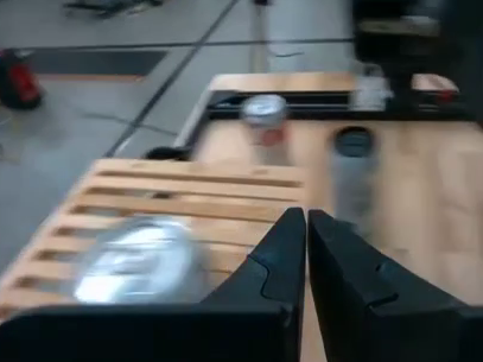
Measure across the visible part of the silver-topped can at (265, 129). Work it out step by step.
True size ≈ 5.4 cm
Opposite edges: (249, 130), (285, 129)
Size in the image = √((285 − 249)² + (130 − 129)²) = 36 px
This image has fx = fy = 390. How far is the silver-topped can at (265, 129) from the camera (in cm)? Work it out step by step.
Depth = focal length × true size ÷ size in the image = 390 × 5.4 ÷ 36 = 58.5 cm
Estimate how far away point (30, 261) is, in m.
0.335
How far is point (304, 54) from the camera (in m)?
2.749
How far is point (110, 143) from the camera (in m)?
2.256
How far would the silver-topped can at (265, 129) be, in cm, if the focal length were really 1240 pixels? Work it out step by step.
Depth = focal length × true size ÷ size in the image = 1240 × 5.4 ÷ 36 = 186.0 cm
